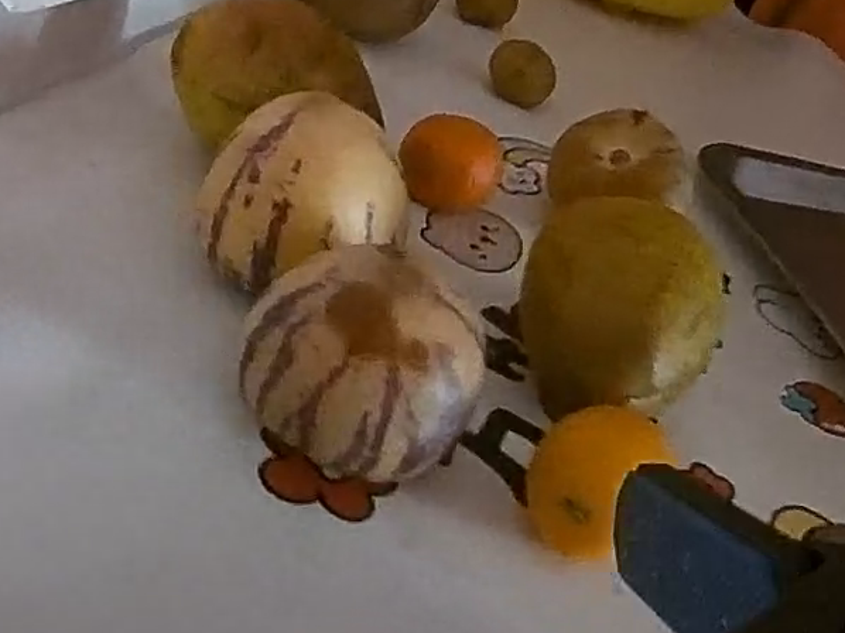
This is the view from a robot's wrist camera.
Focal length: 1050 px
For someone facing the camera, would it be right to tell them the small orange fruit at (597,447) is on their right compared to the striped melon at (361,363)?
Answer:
No
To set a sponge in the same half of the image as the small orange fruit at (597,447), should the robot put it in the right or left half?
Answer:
Right
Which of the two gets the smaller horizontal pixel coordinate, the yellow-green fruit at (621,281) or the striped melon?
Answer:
The striped melon
